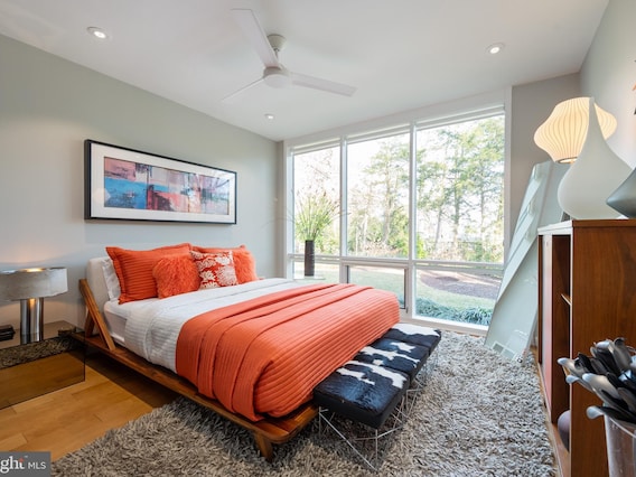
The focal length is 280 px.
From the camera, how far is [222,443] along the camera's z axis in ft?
4.91

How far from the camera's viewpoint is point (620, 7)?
61.9 inches

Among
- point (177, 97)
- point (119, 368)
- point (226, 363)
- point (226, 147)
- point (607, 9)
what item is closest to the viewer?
point (226, 363)

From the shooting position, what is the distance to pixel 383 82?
2.79 m

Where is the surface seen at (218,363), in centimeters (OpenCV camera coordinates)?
(-52, 66, 153)

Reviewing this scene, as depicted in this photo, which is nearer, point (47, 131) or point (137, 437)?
point (137, 437)

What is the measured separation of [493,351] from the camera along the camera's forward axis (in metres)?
2.50

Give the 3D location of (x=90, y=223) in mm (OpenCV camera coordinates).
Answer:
(-2088, -140, 2720)

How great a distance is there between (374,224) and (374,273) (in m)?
0.67

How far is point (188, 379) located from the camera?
169 cm

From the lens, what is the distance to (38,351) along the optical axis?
2.10m

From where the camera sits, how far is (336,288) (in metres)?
2.64

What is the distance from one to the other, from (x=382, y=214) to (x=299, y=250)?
153 cm

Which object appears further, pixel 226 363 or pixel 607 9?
pixel 607 9

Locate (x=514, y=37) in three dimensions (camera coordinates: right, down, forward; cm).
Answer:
(149, -152, 208)

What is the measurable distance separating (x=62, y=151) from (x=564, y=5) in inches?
155

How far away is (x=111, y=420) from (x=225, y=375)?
0.88 metres

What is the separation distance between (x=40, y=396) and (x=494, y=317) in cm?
363

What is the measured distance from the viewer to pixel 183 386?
5.66 ft

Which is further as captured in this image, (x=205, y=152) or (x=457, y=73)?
(x=205, y=152)

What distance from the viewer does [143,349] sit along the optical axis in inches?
78.2

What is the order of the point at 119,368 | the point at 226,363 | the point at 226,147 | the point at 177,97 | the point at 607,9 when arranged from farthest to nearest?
1. the point at 226,147
2. the point at 177,97
3. the point at 119,368
4. the point at 607,9
5. the point at 226,363

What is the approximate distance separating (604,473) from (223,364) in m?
1.54
